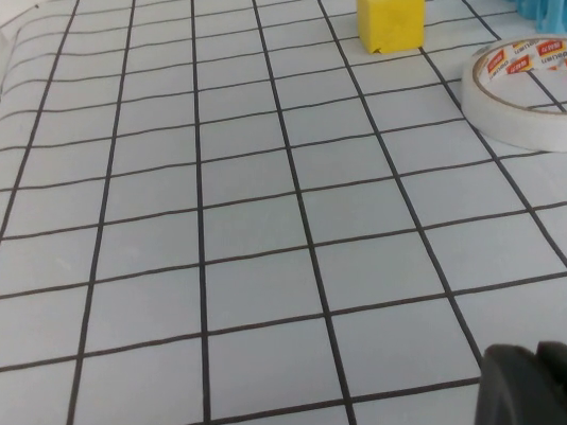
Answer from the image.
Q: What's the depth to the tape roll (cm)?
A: ~39.8 centimetres.
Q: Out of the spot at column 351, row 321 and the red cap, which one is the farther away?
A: This photo doesn't show any red cap.
